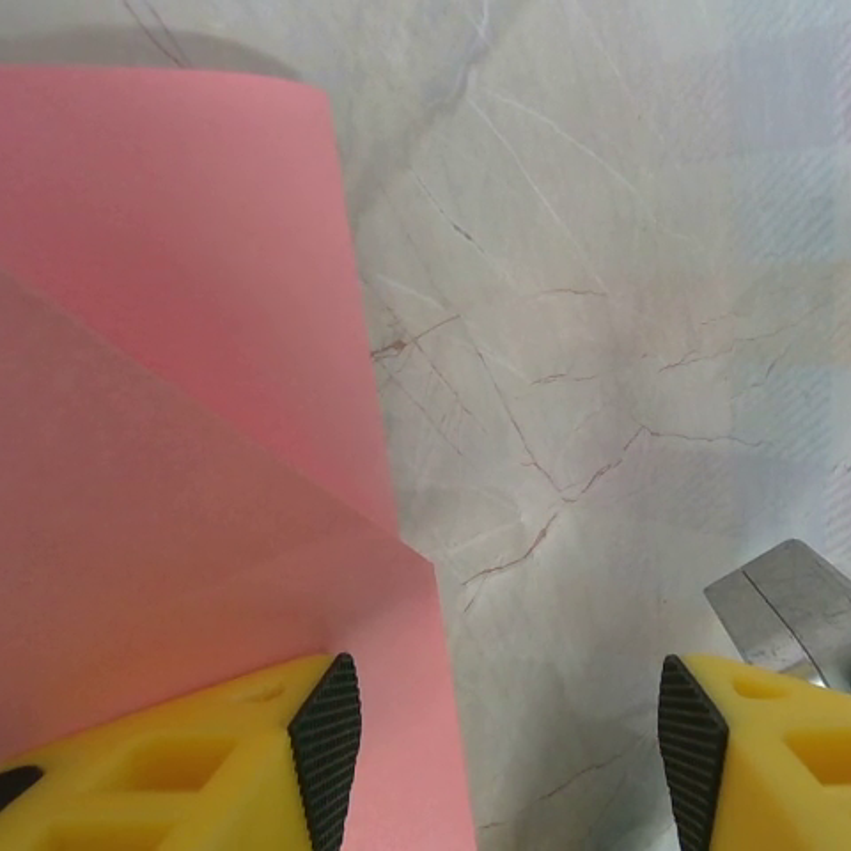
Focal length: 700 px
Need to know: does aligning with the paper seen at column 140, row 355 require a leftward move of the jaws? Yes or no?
yes
